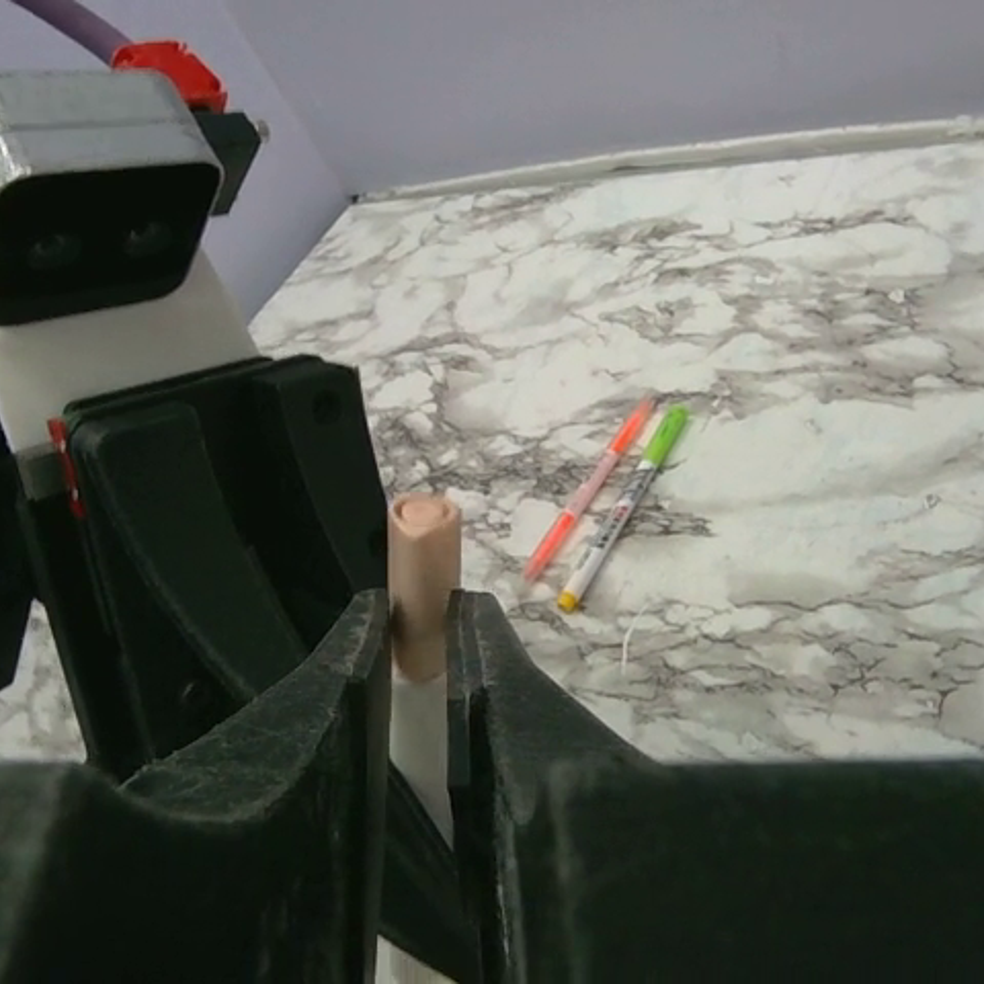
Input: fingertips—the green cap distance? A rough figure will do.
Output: 39 cm.
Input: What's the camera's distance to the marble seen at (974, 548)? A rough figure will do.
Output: 39 cm.
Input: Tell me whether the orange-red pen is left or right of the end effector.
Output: Right.
